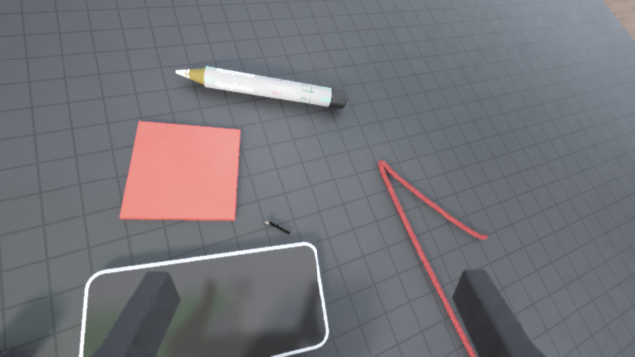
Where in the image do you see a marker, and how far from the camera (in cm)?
(267, 86), 24.3 cm

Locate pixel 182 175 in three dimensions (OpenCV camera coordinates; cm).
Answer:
(-10.1, -0.3, 21.2)

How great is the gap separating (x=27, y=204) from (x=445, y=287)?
0.31 meters

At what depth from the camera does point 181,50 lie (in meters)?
0.25

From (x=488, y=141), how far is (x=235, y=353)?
30.5cm

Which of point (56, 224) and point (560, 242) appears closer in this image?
point (56, 224)

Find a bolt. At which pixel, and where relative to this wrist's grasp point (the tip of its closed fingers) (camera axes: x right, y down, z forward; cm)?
[276,226], offset (-3.1, -0.3, 11.1)

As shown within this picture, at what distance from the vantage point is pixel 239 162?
0.754ft

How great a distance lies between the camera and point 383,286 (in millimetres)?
224

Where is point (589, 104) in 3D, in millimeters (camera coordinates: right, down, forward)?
(354, -96, 371)

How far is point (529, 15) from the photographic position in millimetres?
409

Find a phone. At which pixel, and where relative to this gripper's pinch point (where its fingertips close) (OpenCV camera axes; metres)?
(223, 303), offset (-0.061, 0.043, 0.081)

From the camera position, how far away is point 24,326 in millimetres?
165

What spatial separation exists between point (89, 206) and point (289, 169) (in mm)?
141

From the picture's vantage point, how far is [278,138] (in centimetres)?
24.5

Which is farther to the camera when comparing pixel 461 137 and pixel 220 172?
pixel 461 137

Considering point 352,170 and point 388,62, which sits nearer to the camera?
point 352,170

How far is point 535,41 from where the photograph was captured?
15.36 inches

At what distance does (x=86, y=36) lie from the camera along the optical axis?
235mm

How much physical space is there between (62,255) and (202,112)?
135 mm

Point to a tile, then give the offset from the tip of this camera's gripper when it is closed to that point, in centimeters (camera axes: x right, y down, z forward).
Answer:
[183,173], offset (-10.0, -4.3, 10.8)
